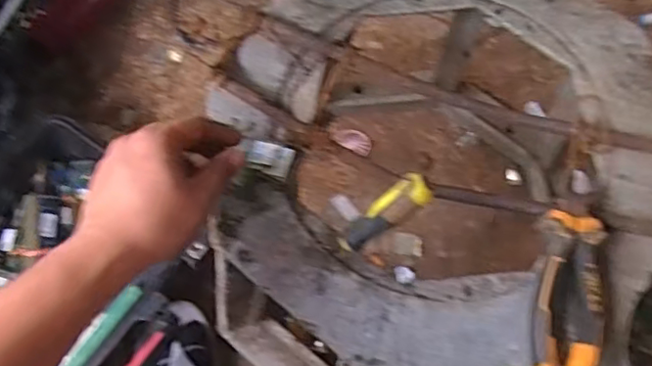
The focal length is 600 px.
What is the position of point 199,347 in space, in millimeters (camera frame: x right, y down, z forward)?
(-158, 205, 743)

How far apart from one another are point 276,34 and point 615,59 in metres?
0.30

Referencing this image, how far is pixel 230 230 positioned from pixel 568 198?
265 mm

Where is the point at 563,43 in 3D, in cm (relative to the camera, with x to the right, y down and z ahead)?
(21.6, -12.7, 54.4)

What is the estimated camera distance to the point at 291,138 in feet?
1.66

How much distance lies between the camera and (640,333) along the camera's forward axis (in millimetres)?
774

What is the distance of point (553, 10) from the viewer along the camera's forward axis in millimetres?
555

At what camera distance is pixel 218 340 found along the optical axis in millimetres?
775

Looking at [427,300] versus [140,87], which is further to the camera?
[140,87]

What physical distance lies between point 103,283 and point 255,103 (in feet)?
0.71

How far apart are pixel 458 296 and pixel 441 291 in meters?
0.01

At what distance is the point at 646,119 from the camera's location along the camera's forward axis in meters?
0.50

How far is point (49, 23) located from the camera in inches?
36.22

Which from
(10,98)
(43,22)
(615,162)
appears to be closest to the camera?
(615,162)

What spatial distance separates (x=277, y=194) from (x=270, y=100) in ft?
0.29

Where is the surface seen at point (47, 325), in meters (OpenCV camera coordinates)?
(-0.145, 0.074, 0.310)

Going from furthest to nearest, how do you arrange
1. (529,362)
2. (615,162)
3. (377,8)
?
(377,8)
(615,162)
(529,362)

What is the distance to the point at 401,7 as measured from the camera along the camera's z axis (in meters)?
0.56

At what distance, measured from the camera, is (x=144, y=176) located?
1.195ft

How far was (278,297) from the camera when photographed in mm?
456

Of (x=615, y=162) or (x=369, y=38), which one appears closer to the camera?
(x=615, y=162)

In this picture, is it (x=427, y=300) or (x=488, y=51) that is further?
(x=488, y=51)

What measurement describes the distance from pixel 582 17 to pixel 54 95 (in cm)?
73.7
